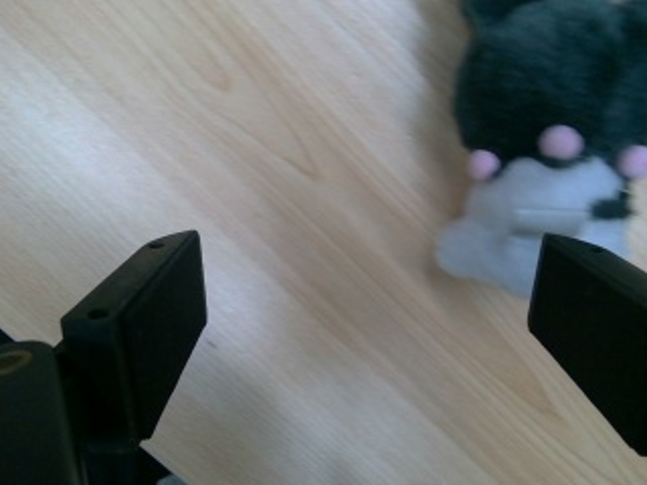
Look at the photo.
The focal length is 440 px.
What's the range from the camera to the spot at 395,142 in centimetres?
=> 17.5 centimetres.
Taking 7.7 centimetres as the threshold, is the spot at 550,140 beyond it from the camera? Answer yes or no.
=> Yes.
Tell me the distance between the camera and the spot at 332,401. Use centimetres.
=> 18.5 centimetres.
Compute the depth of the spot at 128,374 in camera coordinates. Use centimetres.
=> 6.8 centimetres.
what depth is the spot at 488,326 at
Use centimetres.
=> 18.3 centimetres.
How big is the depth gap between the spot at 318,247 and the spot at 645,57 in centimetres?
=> 5.0 centimetres.
